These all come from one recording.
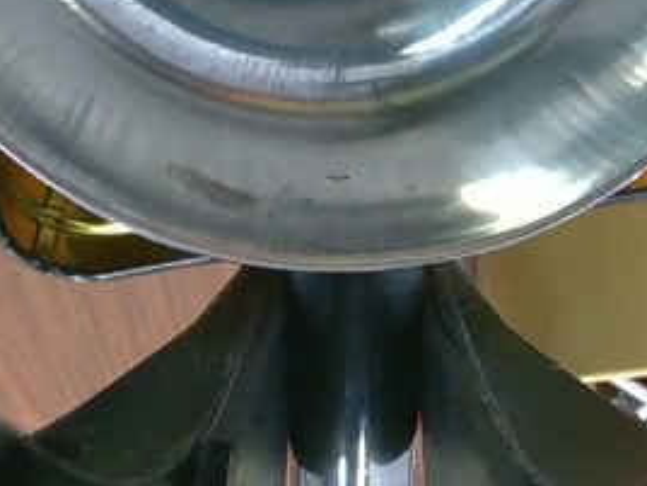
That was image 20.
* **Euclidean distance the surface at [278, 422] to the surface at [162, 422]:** 4 cm
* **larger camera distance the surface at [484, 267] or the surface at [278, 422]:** The surface at [484, 267]
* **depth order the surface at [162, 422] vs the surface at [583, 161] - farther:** The surface at [583, 161]
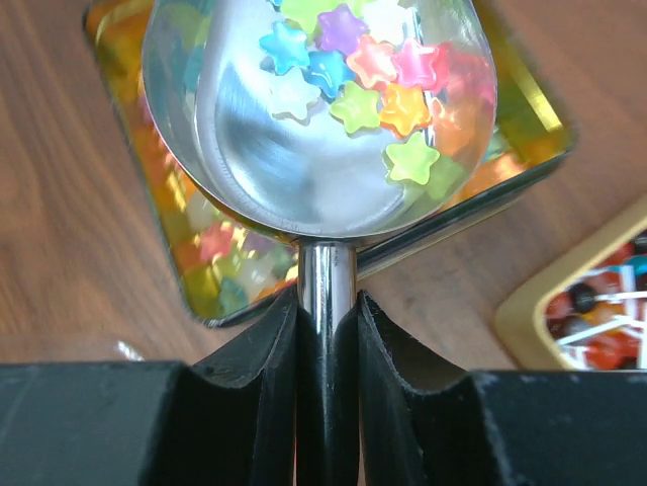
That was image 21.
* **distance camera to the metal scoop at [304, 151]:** 13 cm
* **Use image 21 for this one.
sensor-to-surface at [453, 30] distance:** 13 cm
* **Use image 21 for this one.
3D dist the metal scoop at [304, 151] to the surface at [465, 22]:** 7 cm
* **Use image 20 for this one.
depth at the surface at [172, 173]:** 12 cm
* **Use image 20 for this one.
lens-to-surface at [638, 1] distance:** 12 cm
